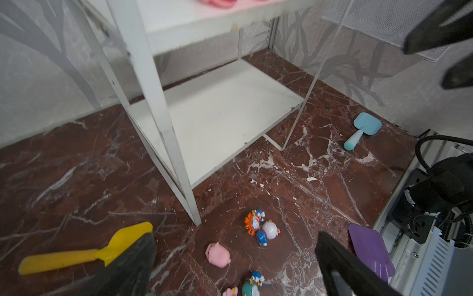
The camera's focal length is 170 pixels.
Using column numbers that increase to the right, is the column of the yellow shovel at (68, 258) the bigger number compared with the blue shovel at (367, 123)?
No
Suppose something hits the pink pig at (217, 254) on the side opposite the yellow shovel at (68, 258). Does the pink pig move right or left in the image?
Left
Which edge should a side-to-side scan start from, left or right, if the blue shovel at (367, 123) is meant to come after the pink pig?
Left
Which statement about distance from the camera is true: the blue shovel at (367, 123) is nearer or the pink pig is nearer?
The pink pig is nearer
